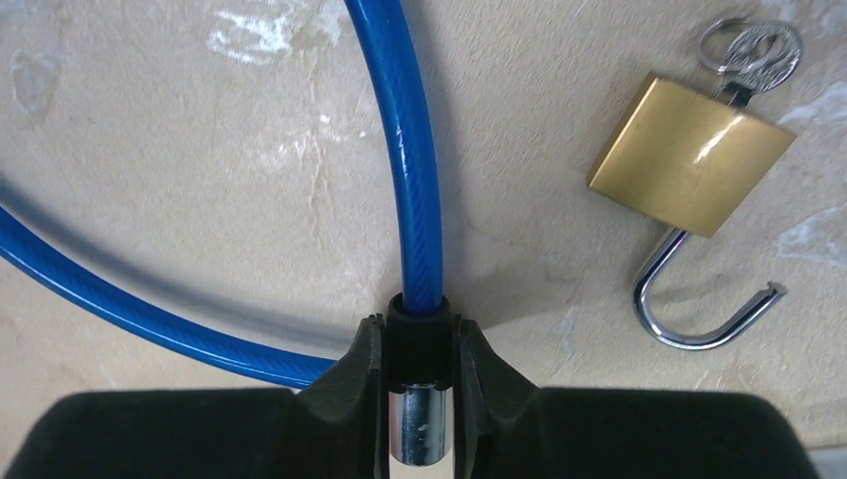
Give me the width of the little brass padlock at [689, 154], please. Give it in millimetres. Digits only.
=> 37
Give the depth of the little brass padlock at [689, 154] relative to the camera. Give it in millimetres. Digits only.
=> 105
